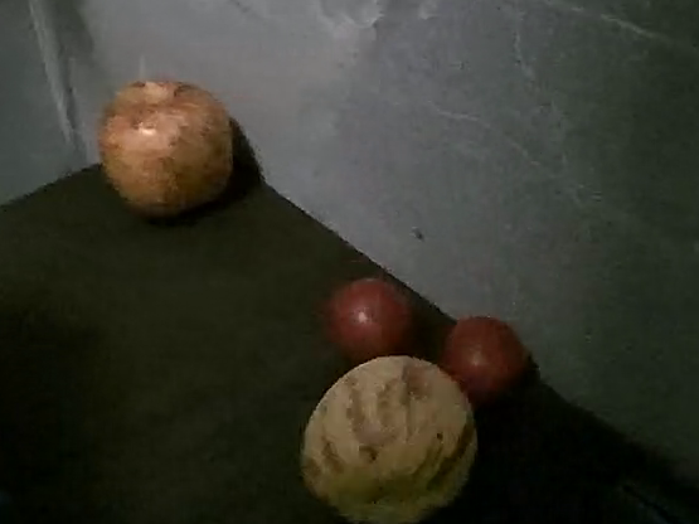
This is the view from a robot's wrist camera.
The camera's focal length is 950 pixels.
(1) Is the measured width of the larger orange-red fruit at (168, 146) above 0.03 m?
Solution: yep
(2) Is the striped tan melon-like fruit at (391, 442) under 0.02 m across?
Solution: nope
(3) The striped tan melon-like fruit at (391, 442) is the target. Which way does the larger orange-red fruit at (168, 146) have to move in the image to reach it, right or left?
Solution: right
(4) Picture-wise, does getting the striped tan melon-like fruit at (391, 442) to the larger orange-red fruit at (168, 146) require moving it down or up?
Solution: up
(5) If the larger orange-red fruit at (168, 146) is the reference, is the striped tan melon-like fruit at (391, 442) farther from the camera or closer?
Solution: closer
